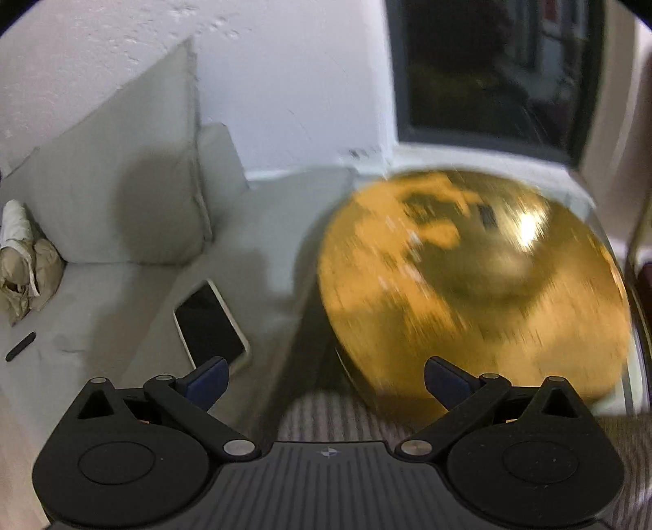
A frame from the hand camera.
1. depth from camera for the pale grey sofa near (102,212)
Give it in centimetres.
Around 57.7 centimetres.
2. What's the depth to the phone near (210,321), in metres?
Approximately 0.381 metres.
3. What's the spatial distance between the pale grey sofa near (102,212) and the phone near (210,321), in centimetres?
I get 50.4 centimetres.
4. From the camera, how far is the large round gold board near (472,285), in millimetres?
Close to 256 millimetres.
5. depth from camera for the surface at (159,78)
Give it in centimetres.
42.4 centimetres or so.
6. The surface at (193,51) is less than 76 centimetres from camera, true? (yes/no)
yes
